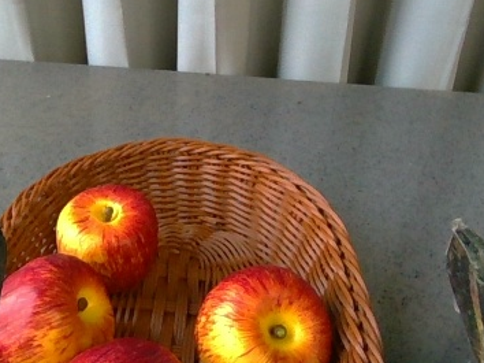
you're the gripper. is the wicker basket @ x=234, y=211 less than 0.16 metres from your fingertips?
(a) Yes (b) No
(b) No
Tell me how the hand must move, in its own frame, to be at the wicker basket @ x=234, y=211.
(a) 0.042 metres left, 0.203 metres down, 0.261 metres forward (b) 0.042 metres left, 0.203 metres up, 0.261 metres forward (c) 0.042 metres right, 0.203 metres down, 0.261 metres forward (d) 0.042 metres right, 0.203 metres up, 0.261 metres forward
(c) 0.042 metres right, 0.203 metres down, 0.261 metres forward
